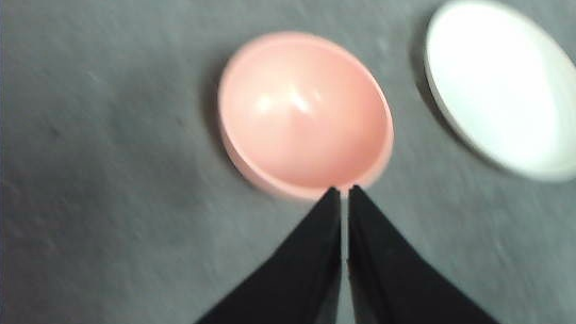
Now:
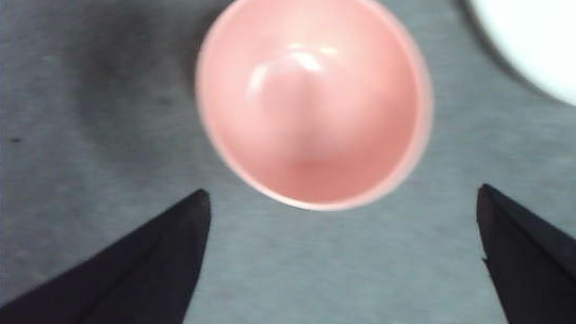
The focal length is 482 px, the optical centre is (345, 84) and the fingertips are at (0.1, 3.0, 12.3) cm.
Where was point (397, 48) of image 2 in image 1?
[372, 96]
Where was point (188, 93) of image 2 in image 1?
[201, 119]
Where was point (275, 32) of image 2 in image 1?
[279, 77]
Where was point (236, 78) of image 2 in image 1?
[247, 102]
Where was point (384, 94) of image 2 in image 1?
[357, 133]
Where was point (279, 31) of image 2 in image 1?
[282, 76]
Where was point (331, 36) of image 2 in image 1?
[321, 86]
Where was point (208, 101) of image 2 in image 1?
[226, 112]
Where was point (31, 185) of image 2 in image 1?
[60, 169]
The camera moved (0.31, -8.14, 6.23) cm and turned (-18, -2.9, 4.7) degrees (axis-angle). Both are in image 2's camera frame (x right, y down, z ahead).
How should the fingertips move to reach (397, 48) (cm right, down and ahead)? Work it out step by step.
Match in image 1: (372, 96)
Lens distortion: small
Corrected for the turn = (372, 96) rotated by (18, 2.9, -4.7) degrees = (393, -63)
Shift in y = -63 - 48 = -111 px
Pixels from centre = -63 - 84 = -147 px
Depth = (focal length * move down - pixels from centre * move ahead) / shift = (482 * (-8.14) - (-147) * 6.23) / (-111) = (-3923.48 - (-915.81)) / (-111) = -3007.67 / (-111) = 27.1 cm
Right of the camera = (x - centre x) * depth / focal length = (397 - 345) * 27.1 / 482 = 2.9 cm
Down from the camera = (y - centre y) * depth / focal length = (48 - 84) * 27.1 / 482 = -2.0 cm
Offset = (right, down, depth) - fingertips = (2.9, -2.0, 27.1) - (0.1, 3.0, 12.3) = (2.8, -5.0, 14.8) cm
Between the fingers? no
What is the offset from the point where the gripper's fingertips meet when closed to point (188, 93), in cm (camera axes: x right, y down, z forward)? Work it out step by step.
Match in image 1: (201, 119)
Lens distortion: small
Corrected for the turn = (201, 119) rotated by (18, 2.9, -4.7) degrees = (221, -23)
Shift in y = -23 - 93 = -116 px
Pixels from centre = -23 - 84 = -107 px
Depth = (focal length * move down - pixels from centre * move ahead) / shift = (482 * (-8.14) - (-107) * 6.23) / (-116) = (-3923.48 - (-666.61)) / (-116) = -3256.87 / (-116) = 28.1 cm
Right of the camera = (x - centre x) * depth / focal length = (188 - 345) * 28.1 / 482 = -9.2 cm
Down from the camera = (y - centre y) * depth / focal length = (93 - 84) * 28.1 / 482 = 0.5 cm
Offset = (right, down, depth) - fingertips = (-9.2, 0.5, 28.1) - (0.1, 3.0, 12.3) = (-9.3, -2.5, 15.8) cm
Between the fingers? no
